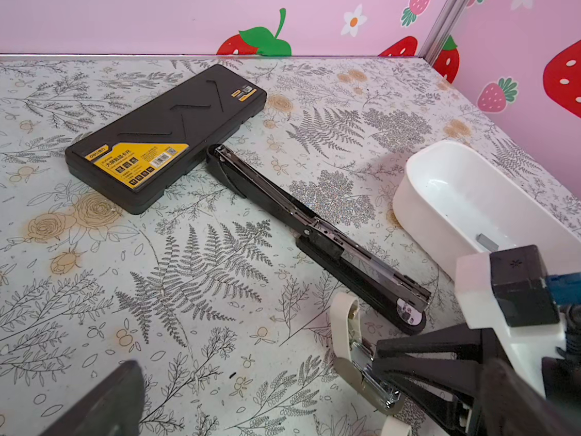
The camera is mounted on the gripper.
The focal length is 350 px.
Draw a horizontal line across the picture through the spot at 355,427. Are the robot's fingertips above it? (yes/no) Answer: yes
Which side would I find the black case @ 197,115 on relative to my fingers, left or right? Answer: left
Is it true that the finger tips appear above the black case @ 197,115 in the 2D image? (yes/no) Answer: no
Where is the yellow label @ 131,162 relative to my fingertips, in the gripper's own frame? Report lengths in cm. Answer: 17.9 to the left, 5.2 down, 25.7 forward
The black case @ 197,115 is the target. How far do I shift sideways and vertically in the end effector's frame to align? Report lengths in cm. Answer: 13.9 to the left, 3.5 down
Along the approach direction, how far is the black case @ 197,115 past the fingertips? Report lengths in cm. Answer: 35.0
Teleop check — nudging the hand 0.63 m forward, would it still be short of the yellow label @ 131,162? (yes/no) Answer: no
